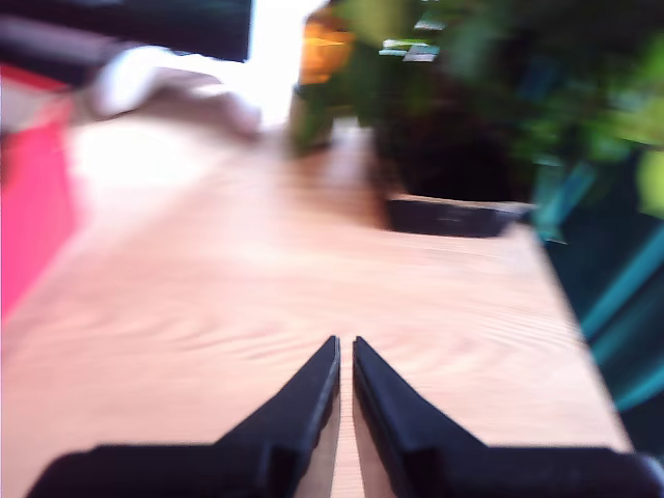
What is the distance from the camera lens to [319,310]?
0.336 meters

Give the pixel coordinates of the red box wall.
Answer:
(31, 198)

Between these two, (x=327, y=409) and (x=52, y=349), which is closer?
(x=327, y=409)

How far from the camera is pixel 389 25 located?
30.7cm

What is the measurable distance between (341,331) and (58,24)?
286 mm

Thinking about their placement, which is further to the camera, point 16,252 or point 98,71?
point 98,71

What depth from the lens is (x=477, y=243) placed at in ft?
1.374

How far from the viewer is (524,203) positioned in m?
0.397

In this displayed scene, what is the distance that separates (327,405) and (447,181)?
1.102 ft

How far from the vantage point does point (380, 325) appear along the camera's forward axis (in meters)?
0.336

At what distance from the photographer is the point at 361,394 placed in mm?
105

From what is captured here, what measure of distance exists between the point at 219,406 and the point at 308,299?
0.321 ft

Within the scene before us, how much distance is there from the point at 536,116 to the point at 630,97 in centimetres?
6.9

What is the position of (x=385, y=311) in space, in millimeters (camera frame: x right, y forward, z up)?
(35, 345, -46)

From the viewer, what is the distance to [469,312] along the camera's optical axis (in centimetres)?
35.9

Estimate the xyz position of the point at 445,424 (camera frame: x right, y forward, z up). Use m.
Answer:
(0.019, 0.085, -0.031)

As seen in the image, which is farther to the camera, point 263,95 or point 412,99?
point 263,95

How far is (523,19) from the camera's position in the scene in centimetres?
30.2
